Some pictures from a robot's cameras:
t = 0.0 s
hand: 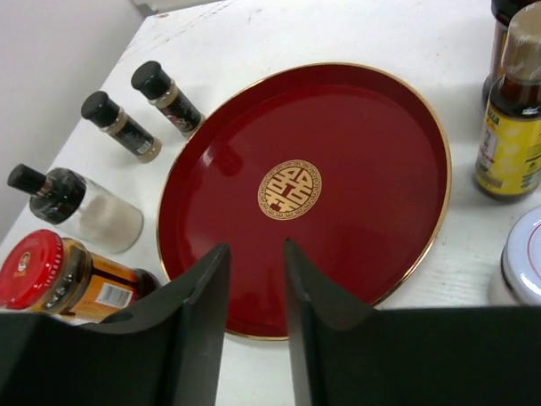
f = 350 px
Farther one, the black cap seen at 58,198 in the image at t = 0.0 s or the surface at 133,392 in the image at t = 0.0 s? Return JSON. {"value": "black cap seen at 58,198 in the image at t = 0.0 s"}
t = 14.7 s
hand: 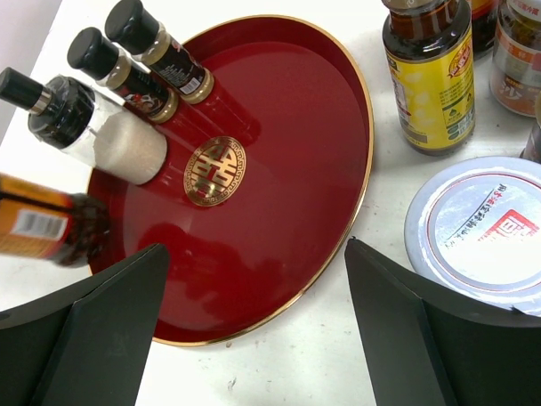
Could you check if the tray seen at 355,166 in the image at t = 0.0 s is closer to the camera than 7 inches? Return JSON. {"value": false}
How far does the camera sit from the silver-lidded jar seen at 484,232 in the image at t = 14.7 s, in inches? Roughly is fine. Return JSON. {"value_in": 5}
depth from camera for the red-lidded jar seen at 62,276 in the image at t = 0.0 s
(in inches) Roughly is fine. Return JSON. {"value_in": 11}
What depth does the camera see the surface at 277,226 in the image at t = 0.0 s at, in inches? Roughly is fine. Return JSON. {"value_in": 14}
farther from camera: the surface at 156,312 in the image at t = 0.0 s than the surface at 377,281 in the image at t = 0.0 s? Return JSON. {"value": false}
